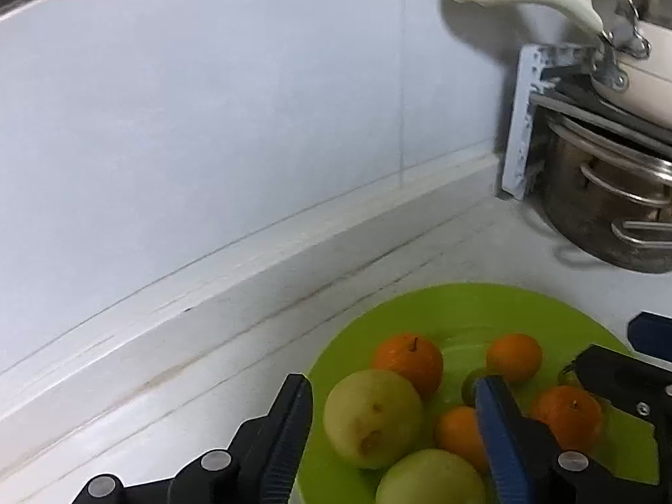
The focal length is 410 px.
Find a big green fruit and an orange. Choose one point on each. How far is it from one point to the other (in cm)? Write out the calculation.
Big green fruit: pixel (433, 495), depth: about 15.3 cm
Orange: pixel (411, 355), depth: about 21.7 cm
Offset in the image plane: about 5.0 cm
Depth offset = 21.7 - 15.3 = 6.4 cm
Straight-line distance = sqrt(offset in the image plane^2 + depth offset^2) = sqrt(5.0^2 + 6.4^2) = 8.1 cm
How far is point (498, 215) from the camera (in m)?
0.400
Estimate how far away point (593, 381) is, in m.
0.138
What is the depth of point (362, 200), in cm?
31.6
